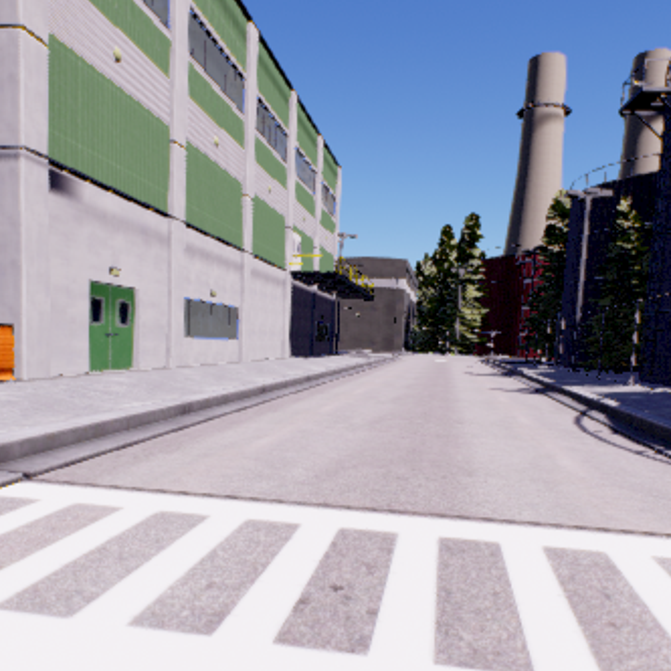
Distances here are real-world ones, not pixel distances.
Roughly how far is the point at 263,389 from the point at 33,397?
4.74m

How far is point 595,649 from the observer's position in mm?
2801

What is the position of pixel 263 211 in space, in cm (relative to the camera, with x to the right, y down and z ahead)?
(-366, -608, 3379)

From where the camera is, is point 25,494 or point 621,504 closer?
point 25,494

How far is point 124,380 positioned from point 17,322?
2.98 m

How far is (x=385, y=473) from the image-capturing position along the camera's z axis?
21.5 feet

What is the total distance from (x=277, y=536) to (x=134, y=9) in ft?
65.2

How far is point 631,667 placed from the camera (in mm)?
2644

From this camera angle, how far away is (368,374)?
26.3 metres

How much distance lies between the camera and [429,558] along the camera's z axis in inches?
156

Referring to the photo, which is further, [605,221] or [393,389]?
[605,221]

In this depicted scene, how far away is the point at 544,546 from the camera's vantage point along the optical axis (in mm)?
4315

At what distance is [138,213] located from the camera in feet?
66.8

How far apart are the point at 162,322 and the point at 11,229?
786 cm

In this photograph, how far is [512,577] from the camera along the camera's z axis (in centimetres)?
369

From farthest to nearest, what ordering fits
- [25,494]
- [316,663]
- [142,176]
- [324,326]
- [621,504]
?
[324,326] > [142,176] > [621,504] > [25,494] > [316,663]

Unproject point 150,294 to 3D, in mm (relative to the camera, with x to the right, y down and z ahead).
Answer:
(-6003, -1218, 21208)

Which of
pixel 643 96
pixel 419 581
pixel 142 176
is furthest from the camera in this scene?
pixel 643 96

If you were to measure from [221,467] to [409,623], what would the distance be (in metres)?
3.83

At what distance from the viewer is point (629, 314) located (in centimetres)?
3894

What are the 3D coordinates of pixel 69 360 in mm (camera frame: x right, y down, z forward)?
(-6860, 736, 16642)

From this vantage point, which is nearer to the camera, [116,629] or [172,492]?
[116,629]

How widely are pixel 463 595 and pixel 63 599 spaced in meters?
2.09
